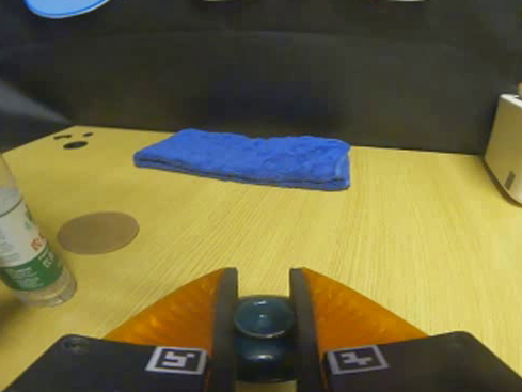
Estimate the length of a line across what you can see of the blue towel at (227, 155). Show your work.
True size ≈ 31.6 cm
Edge pixels: (142, 149), (348, 165)
Apparent size = sqrt((348 - 142)^2 + (165 - 149)^2) = 207 px
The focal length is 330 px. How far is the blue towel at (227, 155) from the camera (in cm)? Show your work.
Depth = focal length * true size / apparent size = 330 * 31.6 / 207 = 50.4 cm
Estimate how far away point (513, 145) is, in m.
0.343
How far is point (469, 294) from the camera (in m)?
0.221
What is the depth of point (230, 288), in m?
0.123
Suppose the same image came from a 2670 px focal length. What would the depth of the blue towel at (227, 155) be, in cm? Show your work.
Depth = focal length * true size / apparent size = 2670 * 31.6 / 207 = 407.6 cm
